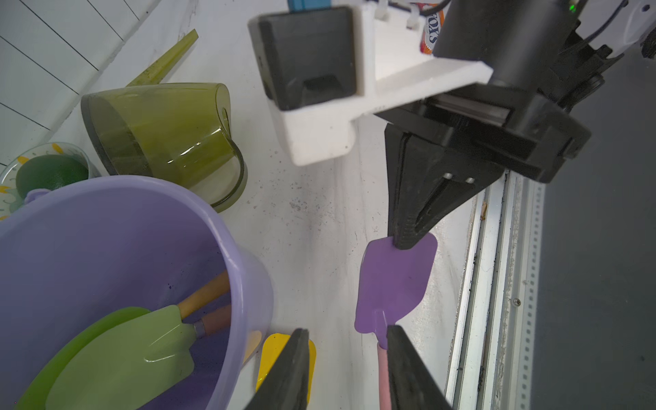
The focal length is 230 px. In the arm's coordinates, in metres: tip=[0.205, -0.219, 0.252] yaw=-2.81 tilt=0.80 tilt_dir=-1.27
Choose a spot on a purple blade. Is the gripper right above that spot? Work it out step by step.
Purple blade: pixel (395, 272)
Going straight down, the gripper lands at: (334, 304)
Error right in the image ≈ 0.048 m
Error up in the image ≈ 0.030 m
Image right, in the arm's axes = (cos(yaw), sin(yaw)) = (cos(-2.81), sin(-2.81)) = (-0.946, -0.326)
Image up, in the arm's axes = (-sin(yaw), cos(yaw)) = (0.326, -0.946)
Move = error right · image right + error up · image up = 0.048 · (-0.946, -0.326) + 0.030 · (0.326, -0.946) = (-0.036, -0.044) m
Goal = tip + move = (0.205, -0.219) + (-0.036, -0.044) = (0.169, -0.263) m
Length of the move = √((-0.036)² + (-0.044)²) = 0.057 m
Lined up (within 0.02 m)? 0.057 ≥ 0.02, so no
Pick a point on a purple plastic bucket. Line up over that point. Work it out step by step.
Purple plastic bucket: pixel (114, 242)
Going straight down, the gripper lands at: (334, 304)
Error right in the image ≈ -0.223 m
Error up in the image ≈ 0.060 m
Image right, in the arm's axes = (cos(yaw), sin(yaw)) = (cos(-2.81), sin(-2.81)) = (-0.946, -0.326)
Image up, in the arm's axes = (-sin(yaw), cos(yaw)) = (0.326, -0.946)
Move = error right · image right + error up · image up = -0.223 · (-0.946, -0.326) + 0.060 · (0.326, -0.946) = (0.231, 0.016) m
Goal = tip + move = (0.205, -0.219) + (0.231, 0.016) = (0.436, -0.203) m
Length of the move = √(0.231² + 0.016²) = 0.232 m
Lined up before moving (within 0.02 m)? 0.232 ≥ 0.02, so no
